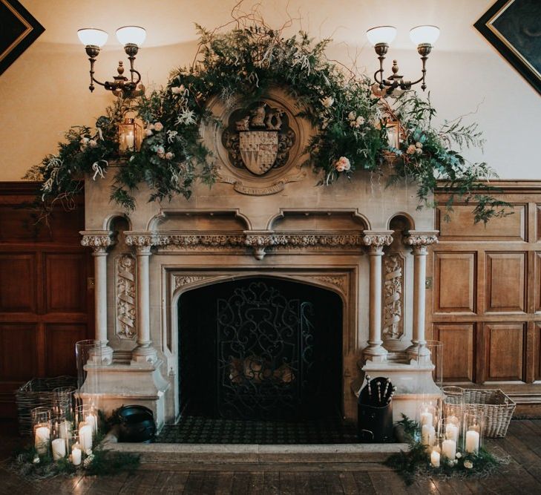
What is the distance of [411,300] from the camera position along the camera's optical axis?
4.69m

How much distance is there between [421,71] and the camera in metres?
4.74

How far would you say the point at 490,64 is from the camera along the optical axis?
16.1 ft

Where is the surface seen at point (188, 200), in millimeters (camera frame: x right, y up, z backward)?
(-670, 390, -4469)

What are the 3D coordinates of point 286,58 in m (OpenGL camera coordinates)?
(0.12, 1.47, -4.24)

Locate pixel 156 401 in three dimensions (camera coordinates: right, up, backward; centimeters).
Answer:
(-94, -127, -450)

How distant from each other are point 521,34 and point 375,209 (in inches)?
84.1

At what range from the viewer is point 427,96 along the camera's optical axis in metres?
4.82

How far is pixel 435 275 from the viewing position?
196 inches

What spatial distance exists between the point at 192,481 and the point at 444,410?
6.40ft

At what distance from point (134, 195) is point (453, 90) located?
296 centimetres

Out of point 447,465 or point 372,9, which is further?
point 372,9

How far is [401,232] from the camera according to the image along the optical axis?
184 inches

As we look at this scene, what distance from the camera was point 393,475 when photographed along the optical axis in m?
3.79

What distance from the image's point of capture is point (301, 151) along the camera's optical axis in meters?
4.41

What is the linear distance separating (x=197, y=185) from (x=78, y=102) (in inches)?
56.5

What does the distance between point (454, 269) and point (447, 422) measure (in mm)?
1526

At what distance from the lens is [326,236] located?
15.1 feet

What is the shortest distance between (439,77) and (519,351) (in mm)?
2627

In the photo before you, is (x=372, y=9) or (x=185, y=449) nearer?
(x=185, y=449)
